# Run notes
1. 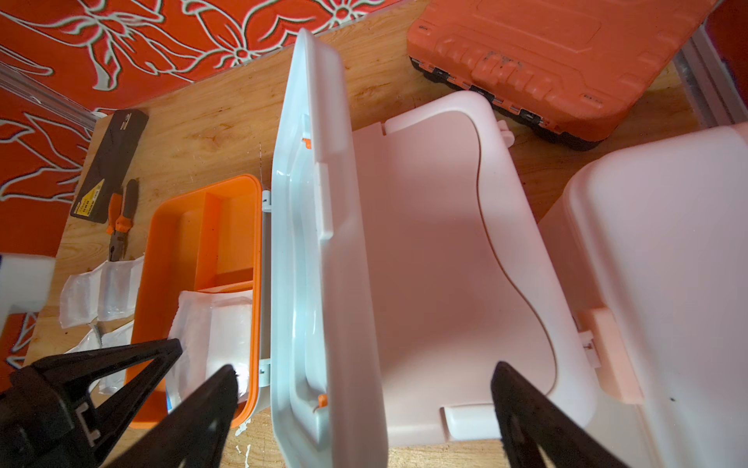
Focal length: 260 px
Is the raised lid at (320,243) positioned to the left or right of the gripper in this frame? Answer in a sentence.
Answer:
To reach the raised lid at (320,243), the hand has to go left.
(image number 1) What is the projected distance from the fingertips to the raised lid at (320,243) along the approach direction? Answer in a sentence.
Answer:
Ignoring sideways offset, the raised lid at (320,243) is ahead of the fingertips along the gripper's pointing direction by 3.0 cm.
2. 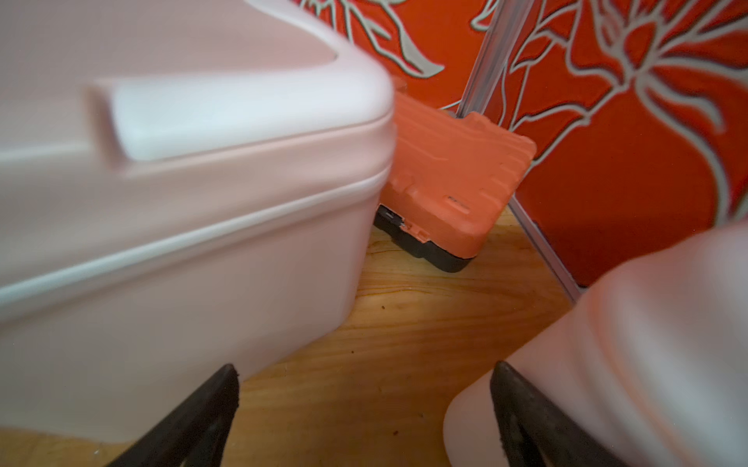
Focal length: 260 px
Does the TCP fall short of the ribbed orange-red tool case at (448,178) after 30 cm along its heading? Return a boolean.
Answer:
False
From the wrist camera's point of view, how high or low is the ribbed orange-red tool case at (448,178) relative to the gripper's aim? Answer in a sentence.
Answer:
In the gripper frame, the ribbed orange-red tool case at (448,178)'s up/down displacement from the approach line is 2.2 cm up.
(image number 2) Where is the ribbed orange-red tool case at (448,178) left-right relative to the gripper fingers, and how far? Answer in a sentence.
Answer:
The horizontal offset in the image from the tool tip to the ribbed orange-red tool case at (448,178) is 7.0 cm right.
